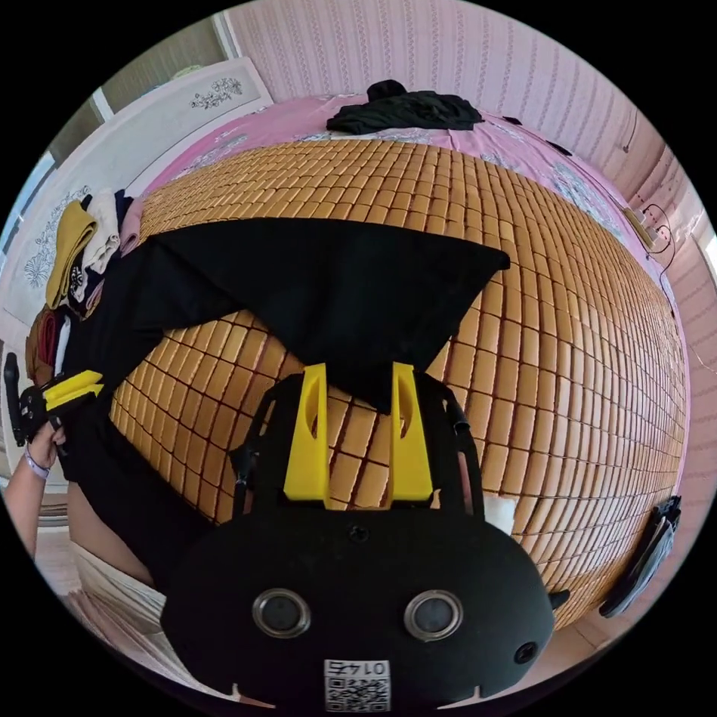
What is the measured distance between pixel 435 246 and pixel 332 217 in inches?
6.15

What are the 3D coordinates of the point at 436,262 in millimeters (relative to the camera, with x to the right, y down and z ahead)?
(92, -114, 228)

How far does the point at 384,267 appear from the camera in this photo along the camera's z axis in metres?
0.229

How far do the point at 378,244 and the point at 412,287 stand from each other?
0.073m

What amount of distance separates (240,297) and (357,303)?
0.148m

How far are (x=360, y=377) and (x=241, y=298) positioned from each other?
0.581 feet

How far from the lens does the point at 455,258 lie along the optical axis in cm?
22.7

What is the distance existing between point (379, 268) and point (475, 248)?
134mm

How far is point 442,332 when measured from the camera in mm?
205

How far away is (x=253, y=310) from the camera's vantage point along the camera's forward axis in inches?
9.08

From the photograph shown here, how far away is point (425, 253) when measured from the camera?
0.763 ft

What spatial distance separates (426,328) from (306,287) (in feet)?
0.457

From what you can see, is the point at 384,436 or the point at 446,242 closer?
the point at 384,436

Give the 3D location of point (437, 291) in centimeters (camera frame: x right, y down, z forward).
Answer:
(8.7, -7.4, 21.8)

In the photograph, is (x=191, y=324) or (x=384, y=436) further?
(x=191, y=324)

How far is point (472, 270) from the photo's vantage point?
0.727ft

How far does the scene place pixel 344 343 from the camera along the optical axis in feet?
0.680

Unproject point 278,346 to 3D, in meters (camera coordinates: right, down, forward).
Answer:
(-0.086, -0.013, 0.219)

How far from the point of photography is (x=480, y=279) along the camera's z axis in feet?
0.712

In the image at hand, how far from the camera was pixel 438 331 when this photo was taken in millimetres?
205
